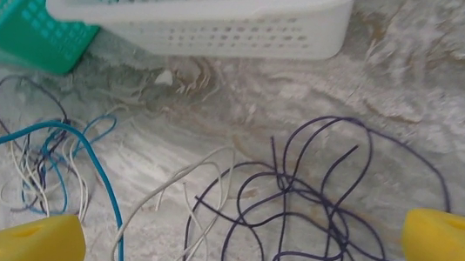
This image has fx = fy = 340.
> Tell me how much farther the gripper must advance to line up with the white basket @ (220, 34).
185 millimeters in the pointing direction.
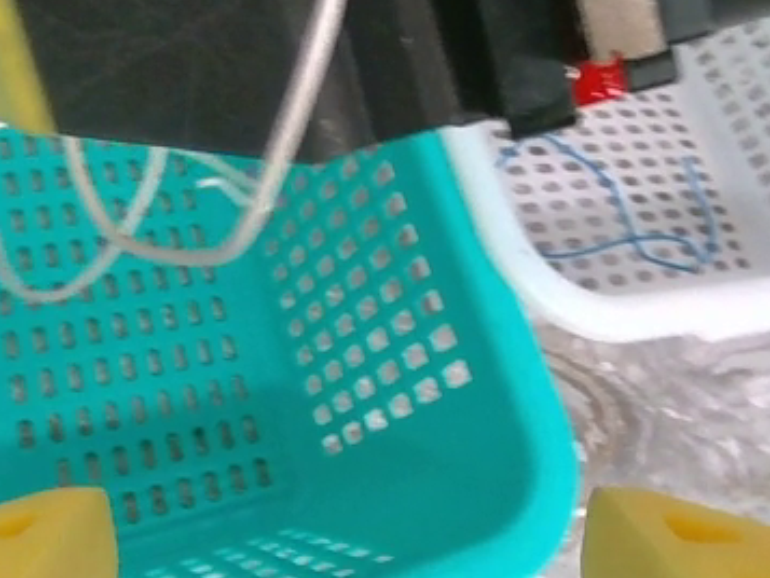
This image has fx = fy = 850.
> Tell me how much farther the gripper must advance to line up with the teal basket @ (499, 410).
107 millimeters in the pointing direction.
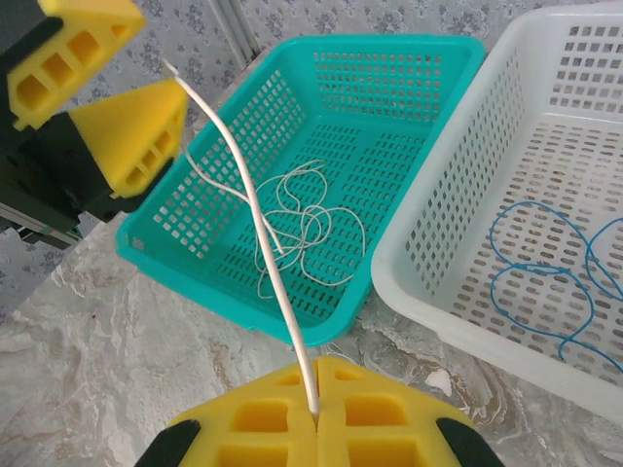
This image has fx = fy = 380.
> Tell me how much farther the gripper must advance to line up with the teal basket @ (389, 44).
403 millimeters in the pointing direction.
